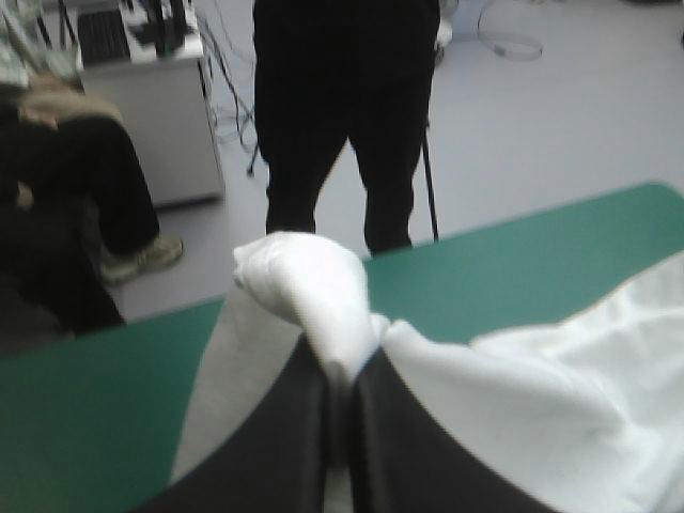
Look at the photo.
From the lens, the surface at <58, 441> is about 0.60 m away.
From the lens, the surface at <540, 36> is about 3.10 m away.
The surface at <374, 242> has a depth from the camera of 1.59 m.
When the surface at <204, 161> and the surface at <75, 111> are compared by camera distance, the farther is the surface at <204, 161>.
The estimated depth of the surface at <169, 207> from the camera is 2.22 m.
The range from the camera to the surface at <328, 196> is 2.19 m.
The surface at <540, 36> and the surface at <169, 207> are 2.32 m apart.
